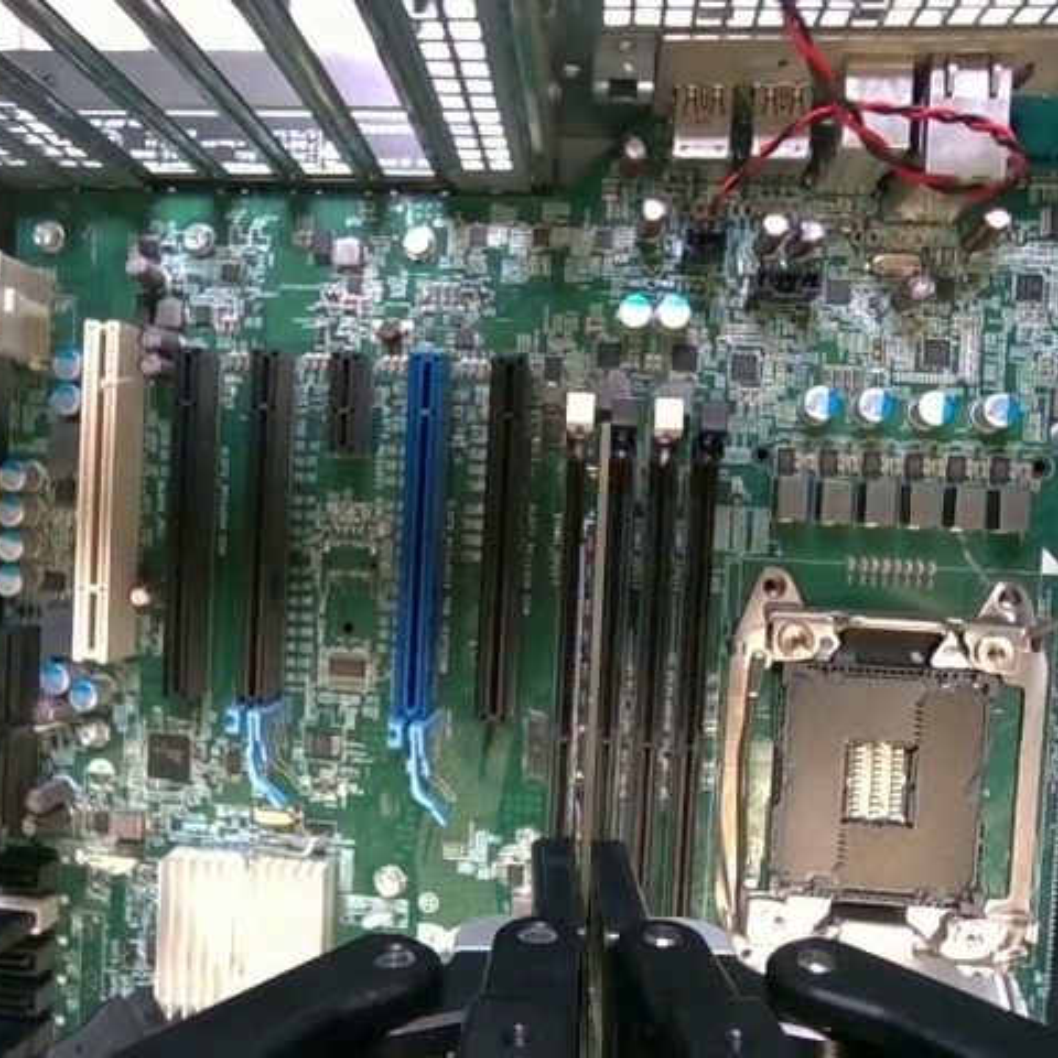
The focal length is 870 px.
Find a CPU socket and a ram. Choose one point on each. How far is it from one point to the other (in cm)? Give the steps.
CPU socket: at (889, 750), depth ≈ 21.5 cm
Ram: at (596, 640), depth ≈ 21.5 cm
Offset across the image ≈ 7.8 cm
Depth offset = 21.5 − 21.5 = 0.0 cm
Straight-line distance = √(offset across the image² + depth offset²) = √(7.8² + 0.0²) = 7.8 cm
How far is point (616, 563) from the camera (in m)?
0.219
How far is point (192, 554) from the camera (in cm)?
22.5
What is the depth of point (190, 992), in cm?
22.5
